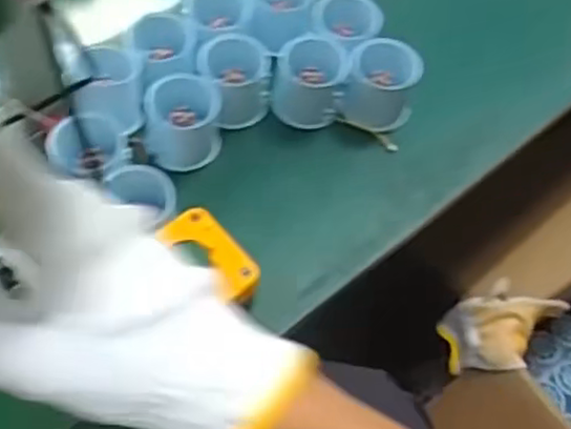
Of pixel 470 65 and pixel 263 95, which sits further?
pixel 470 65

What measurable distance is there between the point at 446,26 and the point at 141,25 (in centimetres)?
44.3

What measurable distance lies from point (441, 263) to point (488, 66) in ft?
1.374

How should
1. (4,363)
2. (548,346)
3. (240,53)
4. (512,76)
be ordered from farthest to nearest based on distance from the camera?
(548,346) → (512,76) → (240,53) → (4,363)

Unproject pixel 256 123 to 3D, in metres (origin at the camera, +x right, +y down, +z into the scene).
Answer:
(-0.024, -0.073, 0.576)

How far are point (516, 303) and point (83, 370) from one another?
642 mm

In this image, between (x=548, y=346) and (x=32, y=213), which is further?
(x=548, y=346)

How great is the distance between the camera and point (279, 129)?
0.583 m

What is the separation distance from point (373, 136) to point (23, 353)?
0.360 metres

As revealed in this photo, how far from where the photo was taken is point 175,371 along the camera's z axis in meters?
0.287

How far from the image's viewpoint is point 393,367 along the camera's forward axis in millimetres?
1134

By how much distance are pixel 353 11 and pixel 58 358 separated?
16.03 inches

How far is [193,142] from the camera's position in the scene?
537 mm

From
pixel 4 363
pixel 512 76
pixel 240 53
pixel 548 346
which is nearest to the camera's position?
pixel 4 363

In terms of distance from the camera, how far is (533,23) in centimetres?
79.4

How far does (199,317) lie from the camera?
30.1 cm

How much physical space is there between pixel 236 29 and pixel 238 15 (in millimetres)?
13

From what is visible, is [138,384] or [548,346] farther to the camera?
[548,346]

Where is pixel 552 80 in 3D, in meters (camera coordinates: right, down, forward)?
(0.282, -0.141, 0.768)

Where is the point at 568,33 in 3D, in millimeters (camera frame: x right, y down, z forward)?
(297, -190, 765)

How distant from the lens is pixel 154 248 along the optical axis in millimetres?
312

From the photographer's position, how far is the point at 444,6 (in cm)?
87.0

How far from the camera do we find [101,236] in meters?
0.302
